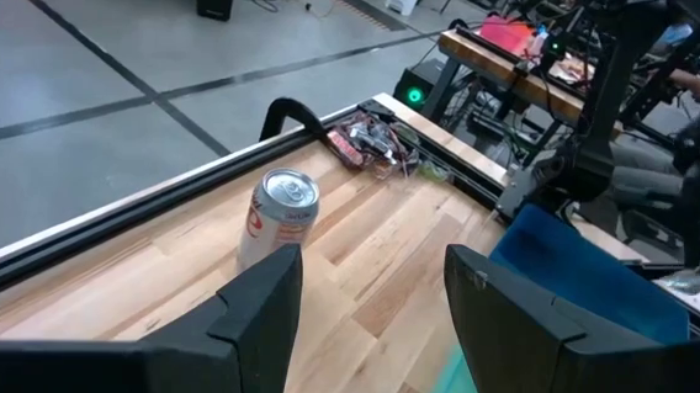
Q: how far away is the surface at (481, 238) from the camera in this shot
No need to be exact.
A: 0.65 m.
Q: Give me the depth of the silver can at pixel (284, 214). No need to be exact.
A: 0.36 m.
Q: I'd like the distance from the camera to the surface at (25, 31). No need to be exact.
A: 2.18 m.
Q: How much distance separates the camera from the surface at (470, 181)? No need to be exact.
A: 0.74 m.
